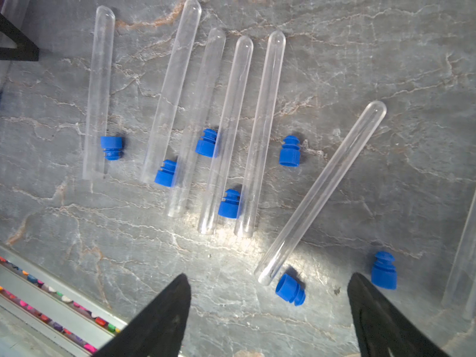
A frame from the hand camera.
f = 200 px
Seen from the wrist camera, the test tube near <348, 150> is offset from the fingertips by 0.059 meters right.
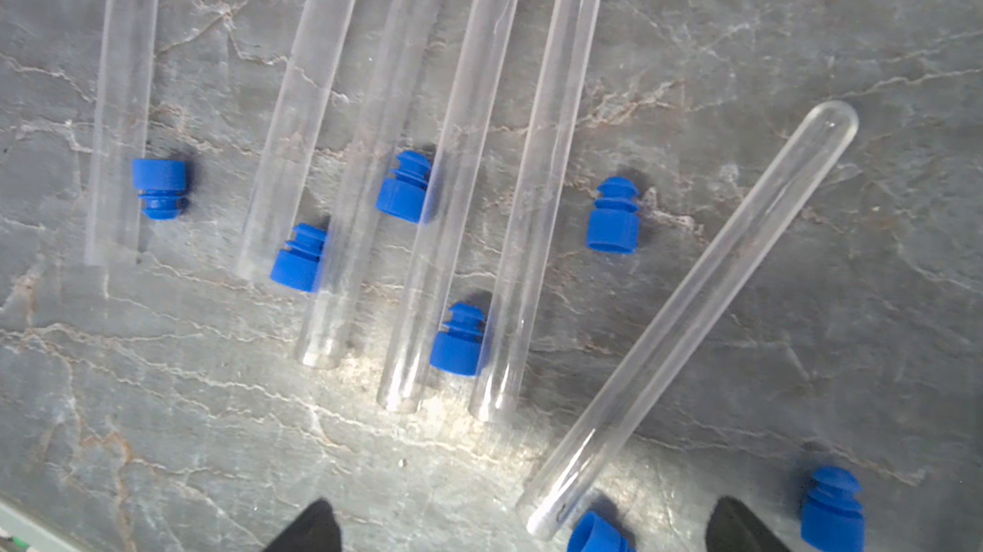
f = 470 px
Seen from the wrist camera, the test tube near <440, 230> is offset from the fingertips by 0.029 meters left.
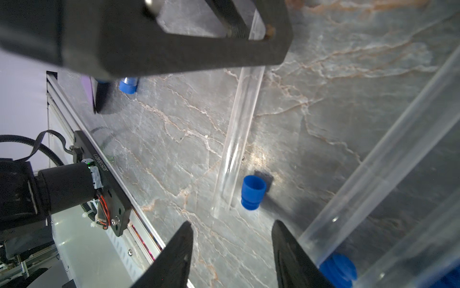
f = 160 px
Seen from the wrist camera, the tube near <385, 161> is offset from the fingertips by 0.075 meters right.
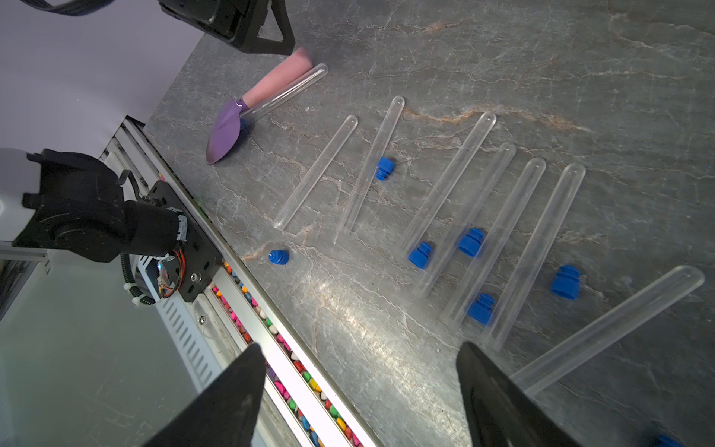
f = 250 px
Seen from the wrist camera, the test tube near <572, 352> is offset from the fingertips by 0.152 meters right.
